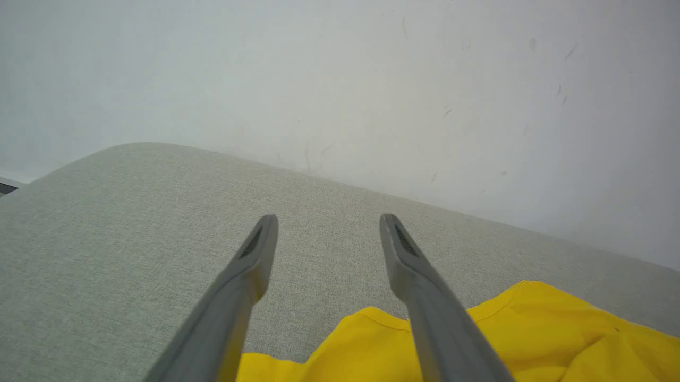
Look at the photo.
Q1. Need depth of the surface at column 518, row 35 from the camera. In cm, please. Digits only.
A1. 39.8

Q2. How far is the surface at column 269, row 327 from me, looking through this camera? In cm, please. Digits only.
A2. 18.0

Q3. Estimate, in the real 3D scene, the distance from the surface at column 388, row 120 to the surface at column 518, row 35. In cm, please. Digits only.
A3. 23.9

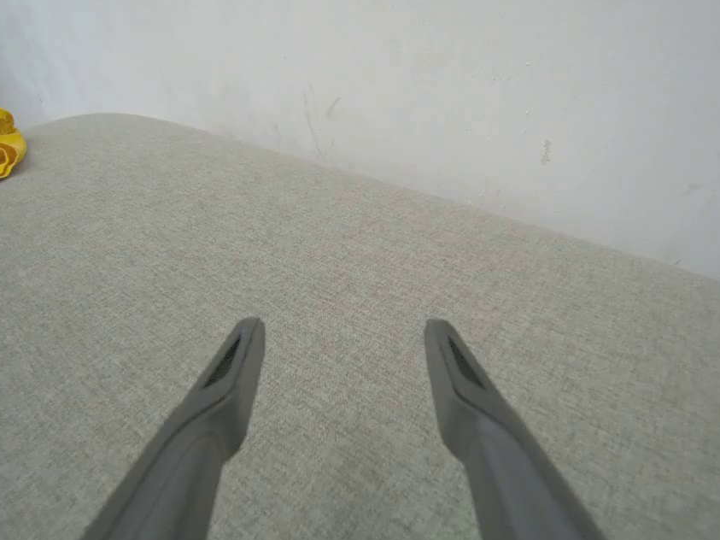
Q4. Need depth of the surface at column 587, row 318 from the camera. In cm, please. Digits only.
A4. 18.3

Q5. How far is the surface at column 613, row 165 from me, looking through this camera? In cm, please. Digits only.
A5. 32.7

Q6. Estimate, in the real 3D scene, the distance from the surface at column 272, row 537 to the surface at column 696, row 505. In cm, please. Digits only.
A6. 11.9

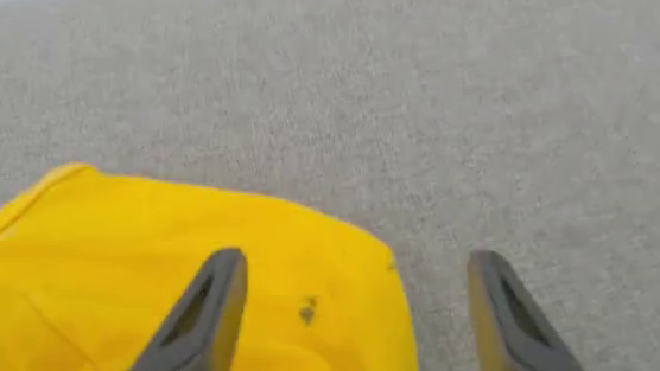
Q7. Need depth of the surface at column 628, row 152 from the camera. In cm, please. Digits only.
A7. 20.7

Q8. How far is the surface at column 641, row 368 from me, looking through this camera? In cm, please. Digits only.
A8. 15.3

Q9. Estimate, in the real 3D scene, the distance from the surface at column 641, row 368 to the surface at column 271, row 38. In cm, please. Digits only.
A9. 19.9

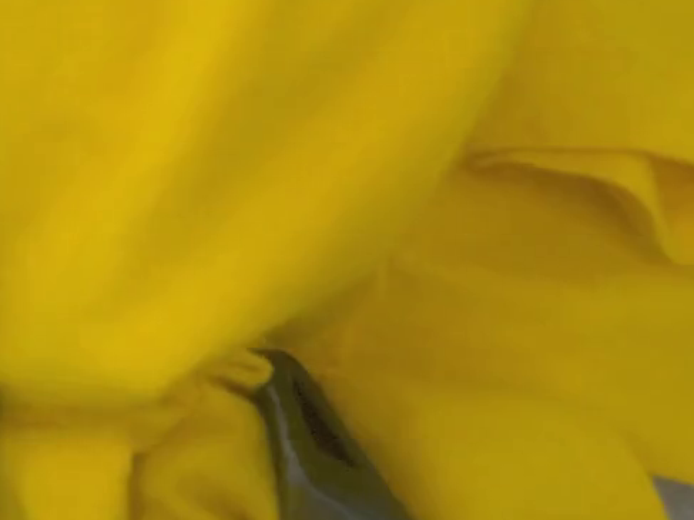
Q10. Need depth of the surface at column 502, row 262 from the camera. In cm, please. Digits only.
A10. 12.1

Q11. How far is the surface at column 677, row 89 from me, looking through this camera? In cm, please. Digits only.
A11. 12.1

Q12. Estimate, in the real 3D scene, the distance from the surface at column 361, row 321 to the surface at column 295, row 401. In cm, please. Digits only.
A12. 2.5

